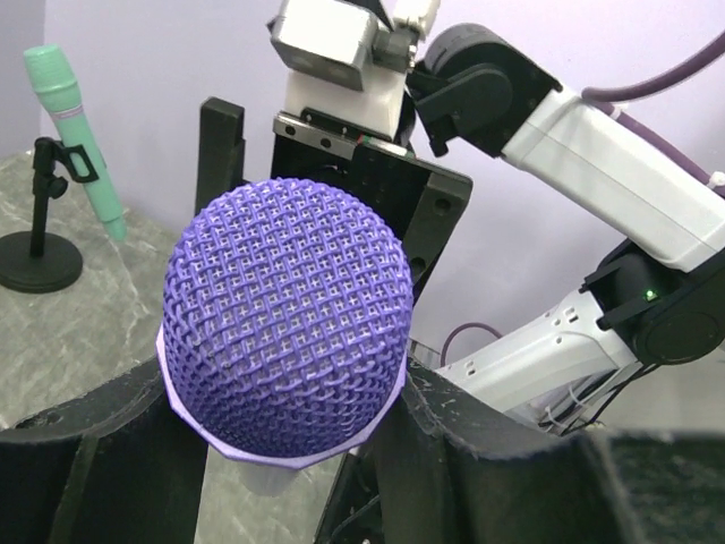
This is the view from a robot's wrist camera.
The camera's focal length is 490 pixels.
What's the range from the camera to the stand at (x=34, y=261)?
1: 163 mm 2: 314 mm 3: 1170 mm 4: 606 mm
4
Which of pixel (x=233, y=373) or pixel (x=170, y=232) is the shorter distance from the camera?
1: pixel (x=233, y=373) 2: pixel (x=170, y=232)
1
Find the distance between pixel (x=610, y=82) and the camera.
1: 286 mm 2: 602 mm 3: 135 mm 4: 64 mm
2
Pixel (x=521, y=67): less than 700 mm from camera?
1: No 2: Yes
2
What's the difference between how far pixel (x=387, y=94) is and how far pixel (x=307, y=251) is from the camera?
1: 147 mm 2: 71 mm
1
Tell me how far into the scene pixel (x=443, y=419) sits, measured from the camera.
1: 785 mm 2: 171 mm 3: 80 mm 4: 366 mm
3
